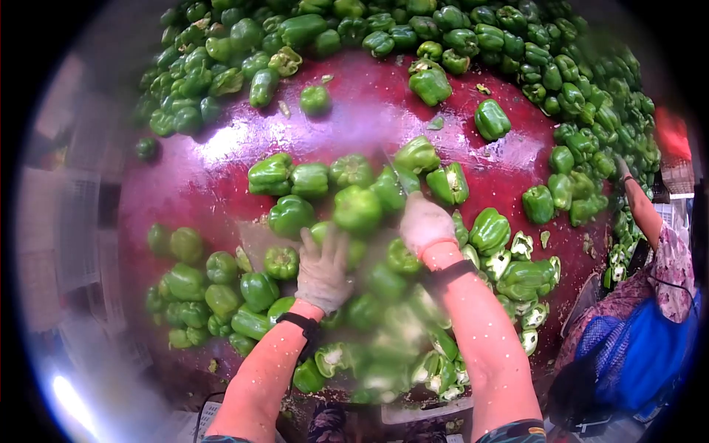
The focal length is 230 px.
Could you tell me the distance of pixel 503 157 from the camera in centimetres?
46.0

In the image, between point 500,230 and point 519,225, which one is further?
point 519,225

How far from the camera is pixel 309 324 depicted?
33.8 cm

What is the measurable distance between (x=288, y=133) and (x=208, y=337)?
575mm

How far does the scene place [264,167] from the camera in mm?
387

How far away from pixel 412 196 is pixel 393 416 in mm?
666

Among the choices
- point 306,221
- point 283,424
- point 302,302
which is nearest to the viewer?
point 302,302

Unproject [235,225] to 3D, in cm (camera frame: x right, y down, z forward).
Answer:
(-29.2, -2.7, 46.8)

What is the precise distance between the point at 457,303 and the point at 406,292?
185mm

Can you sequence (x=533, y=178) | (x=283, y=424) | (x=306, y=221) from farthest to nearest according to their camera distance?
(x=283, y=424), (x=533, y=178), (x=306, y=221)

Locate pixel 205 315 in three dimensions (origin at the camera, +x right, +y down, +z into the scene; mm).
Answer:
(-400, 201, 456)

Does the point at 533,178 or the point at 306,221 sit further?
the point at 533,178

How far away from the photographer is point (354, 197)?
0.398 metres

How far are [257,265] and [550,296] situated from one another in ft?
2.575

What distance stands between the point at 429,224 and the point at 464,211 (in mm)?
186

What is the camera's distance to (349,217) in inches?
15.52

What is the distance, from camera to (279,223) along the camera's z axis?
0.385 m

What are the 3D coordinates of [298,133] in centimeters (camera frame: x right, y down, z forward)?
(-14.0, -22.9, 45.7)

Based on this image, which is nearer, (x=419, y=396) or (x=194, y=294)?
(x=194, y=294)

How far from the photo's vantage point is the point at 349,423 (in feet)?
2.645

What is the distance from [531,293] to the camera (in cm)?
39.2

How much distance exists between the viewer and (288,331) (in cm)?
31.5

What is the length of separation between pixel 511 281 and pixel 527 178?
271 millimetres
